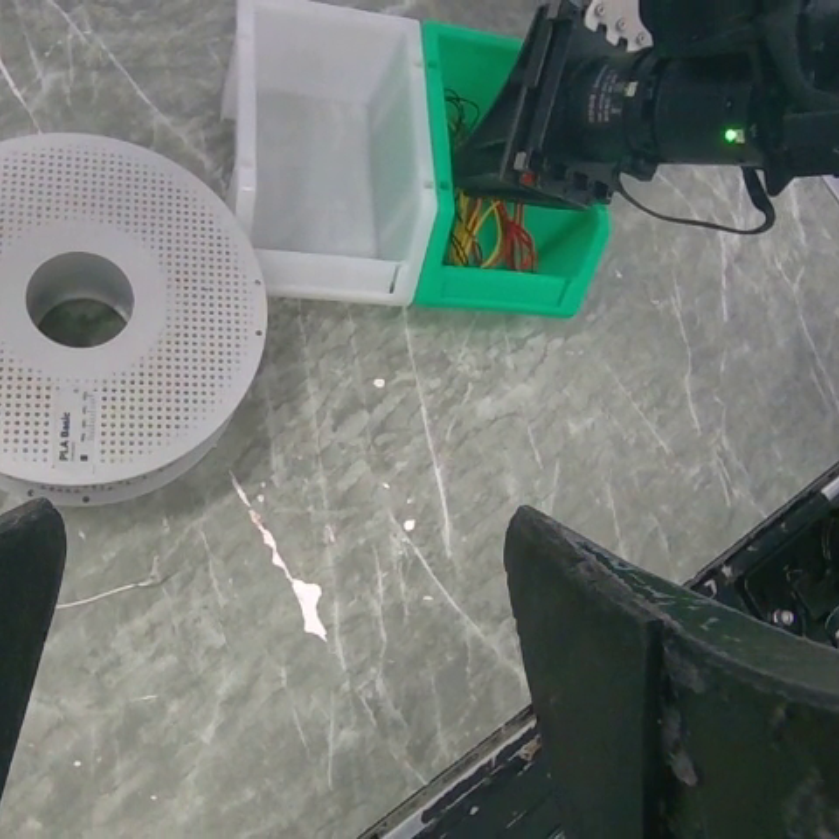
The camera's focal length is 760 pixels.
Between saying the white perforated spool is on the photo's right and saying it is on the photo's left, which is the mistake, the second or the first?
the first
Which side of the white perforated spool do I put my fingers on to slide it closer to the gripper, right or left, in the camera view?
left
